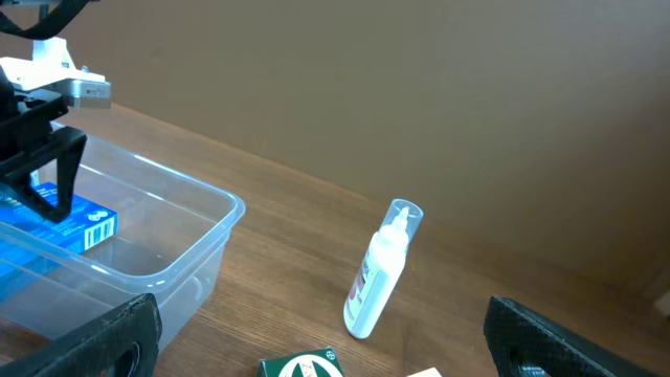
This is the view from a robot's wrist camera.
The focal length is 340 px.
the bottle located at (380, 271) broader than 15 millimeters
yes
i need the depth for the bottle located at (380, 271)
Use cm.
29.7 centimeters
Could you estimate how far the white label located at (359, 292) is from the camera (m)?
0.323 meters
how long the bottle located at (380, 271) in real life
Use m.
0.141 meters
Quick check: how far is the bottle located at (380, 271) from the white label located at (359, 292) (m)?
0.040 meters
